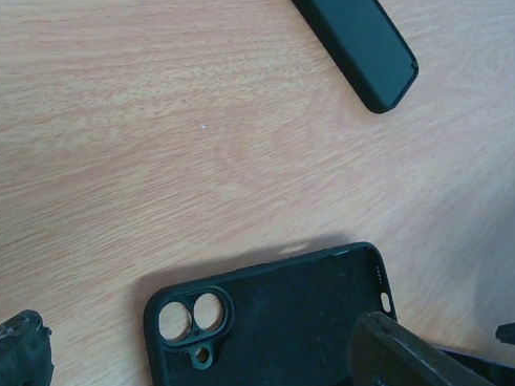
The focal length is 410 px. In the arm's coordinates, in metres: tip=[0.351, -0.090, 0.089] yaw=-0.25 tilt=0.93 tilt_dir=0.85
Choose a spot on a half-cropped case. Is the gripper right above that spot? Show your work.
Half-cropped case: at (286, 343)
Where the gripper would land: (93, 332)
Offset right in the image ≈ 0.097 m
Offset up in the image ≈ -0.004 m
Image right, in the arm's axes = (cos(yaw), sin(yaw)) = (cos(-0.25), sin(-0.25)) = (0.969, -0.247)
Image up, in the arm's axes = (-sin(yaw), cos(yaw)) = (0.247, 0.969)
Move = offset right * image right + offset up * image up = 0.097 * (0.969, -0.247) + (-0.004) * (0.247, 0.969) = (0.093, -0.028) m
Target = tip + move = (0.351, -0.090) + (0.093, -0.028) = (0.444, -0.118) m
Distance to move = sqrt(0.093^2 + (-0.028)^2) = 0.097 m
Lined up (within 0.02 m)? 0.097 >= 0.02, so no
